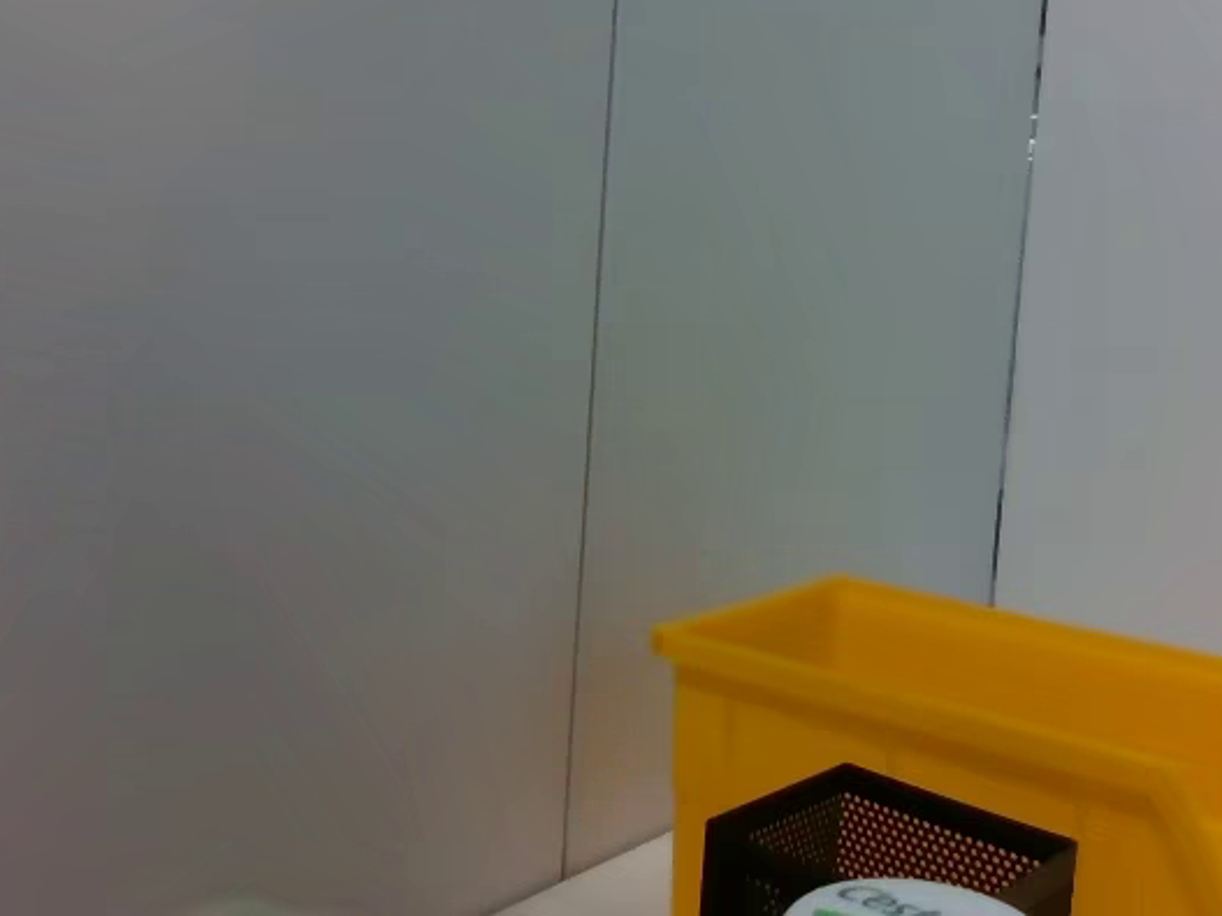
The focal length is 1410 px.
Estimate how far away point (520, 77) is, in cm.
51.7
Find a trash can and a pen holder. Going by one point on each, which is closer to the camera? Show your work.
Trash can: pixel (970, 673), depth ≈ 57.3 cm
Pen holder: pixel (889, 849), depth ≈ 41.0 cm
Depths: 41.0 < 57.3
Closer to the camera: pen holder
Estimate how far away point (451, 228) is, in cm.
49.8
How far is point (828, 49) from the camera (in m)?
0.67
